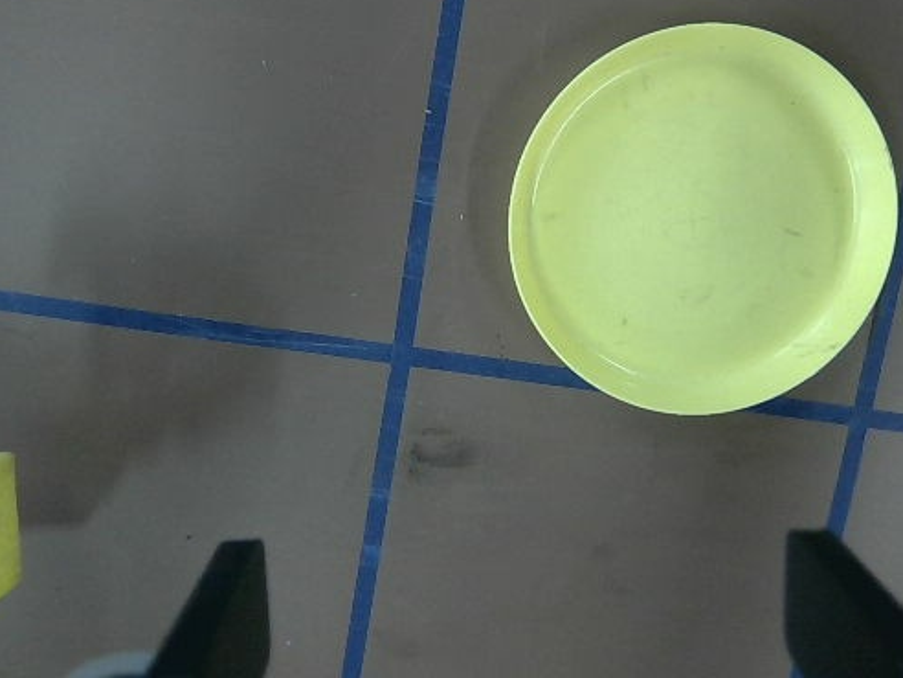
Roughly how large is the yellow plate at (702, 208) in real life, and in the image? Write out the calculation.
Real size ≈ 18.3 cm
Edge pixels: (702, 24), (702, 412)
Size in pixels = 412 - 24 = 388 px
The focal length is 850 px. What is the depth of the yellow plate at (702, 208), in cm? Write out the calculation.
Depth = focal length × real size / size in pixels = 850 × 18.3 / 388 = 40.1 cm
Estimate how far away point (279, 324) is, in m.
0.41
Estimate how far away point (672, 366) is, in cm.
41.4
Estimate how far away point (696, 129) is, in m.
0.40
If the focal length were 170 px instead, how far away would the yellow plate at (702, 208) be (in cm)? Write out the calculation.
Depth = focal length × real size / size in pixels = 170 × 18.3 / 388 = 8.0 cm
